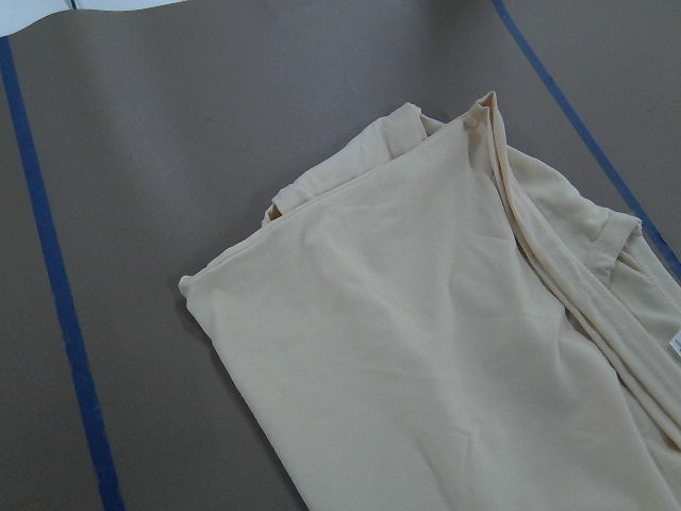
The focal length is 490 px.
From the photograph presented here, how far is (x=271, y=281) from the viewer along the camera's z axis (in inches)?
12.48

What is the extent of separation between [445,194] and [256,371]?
0.594 ft

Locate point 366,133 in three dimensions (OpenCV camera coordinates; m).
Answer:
(0.019, -0.093, 0.369)

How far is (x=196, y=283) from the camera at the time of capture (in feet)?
1.014

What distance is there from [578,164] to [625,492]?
9.15 inches

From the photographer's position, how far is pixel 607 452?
30.2 centimetres

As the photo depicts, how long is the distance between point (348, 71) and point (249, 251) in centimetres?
17.2

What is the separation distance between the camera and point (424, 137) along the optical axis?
0.375m

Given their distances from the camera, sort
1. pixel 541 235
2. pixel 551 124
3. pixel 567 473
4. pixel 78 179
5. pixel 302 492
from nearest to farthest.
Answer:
pixel 302 492, pixel 567 473, pixel 78 179, pixel 541 235, pixel 551 124

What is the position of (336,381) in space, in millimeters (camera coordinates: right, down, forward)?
(-3, 74, 298)

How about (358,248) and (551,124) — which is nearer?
(358,248)

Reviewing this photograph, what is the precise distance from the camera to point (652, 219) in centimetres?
37.4

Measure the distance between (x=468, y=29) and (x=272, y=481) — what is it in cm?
38.5

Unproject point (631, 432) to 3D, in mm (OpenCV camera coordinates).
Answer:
(181, 109, 308)

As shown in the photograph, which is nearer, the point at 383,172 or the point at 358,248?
the point at 358,248

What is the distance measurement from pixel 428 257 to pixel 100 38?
294 mm

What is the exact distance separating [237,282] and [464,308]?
5.84 inches

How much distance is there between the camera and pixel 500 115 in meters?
0.375

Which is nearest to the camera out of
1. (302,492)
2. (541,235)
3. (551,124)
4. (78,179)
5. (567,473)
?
(302,492)

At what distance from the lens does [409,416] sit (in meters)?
0.296

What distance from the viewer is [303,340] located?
0.305 meters

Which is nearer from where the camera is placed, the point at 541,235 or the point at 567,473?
the point at 567,473

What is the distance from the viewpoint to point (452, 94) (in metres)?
0.397
